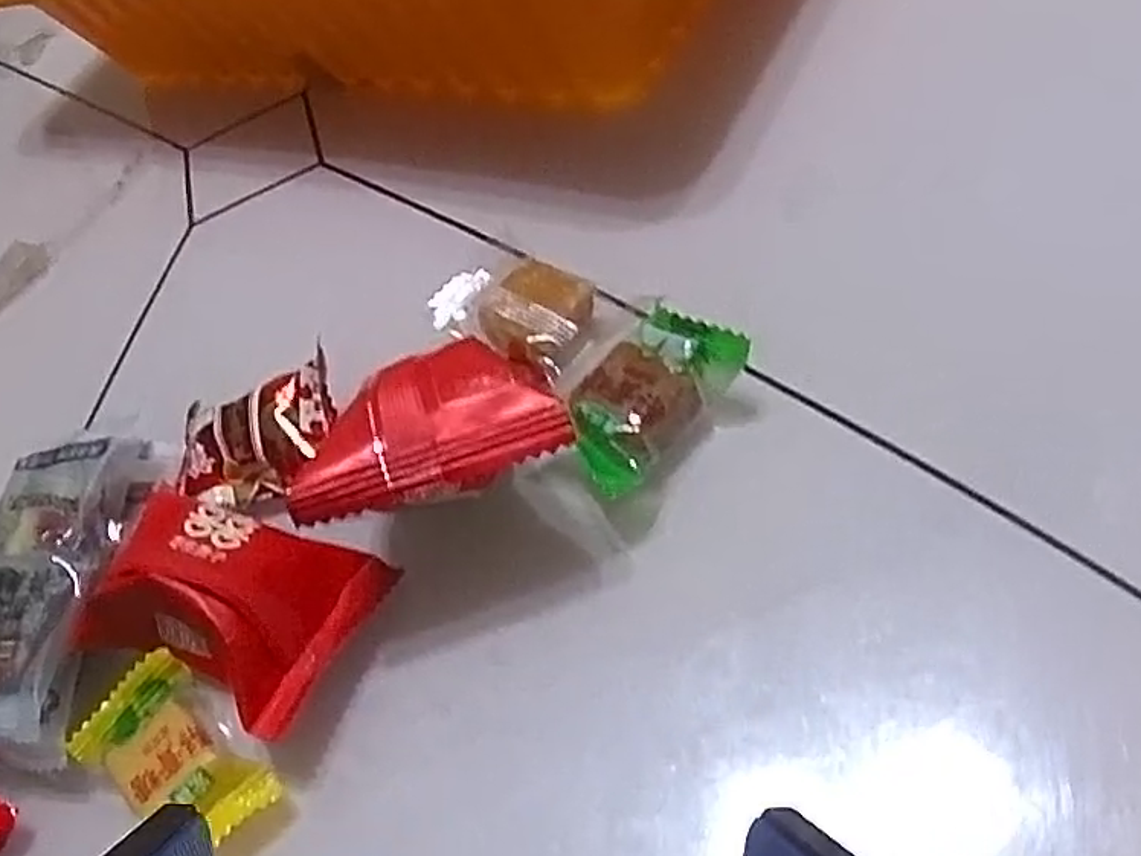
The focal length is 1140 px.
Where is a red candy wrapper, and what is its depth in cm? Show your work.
Position in the image: (450, 417)
Endpoints: (292, 477), (544, 384)
Apparent size = sqrt((544 - 292)^2 + (477 - 384)^2) = 269 px
True size: about 4.9 cm
Depth = focal length * true size / apparent size = 1140 * 4.9 / 269 = 20.8 cm
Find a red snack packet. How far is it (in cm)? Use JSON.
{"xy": [255, 603], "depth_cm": 21.9}
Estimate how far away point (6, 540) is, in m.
0.254
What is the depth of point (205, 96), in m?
0.376
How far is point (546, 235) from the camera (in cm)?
28.0
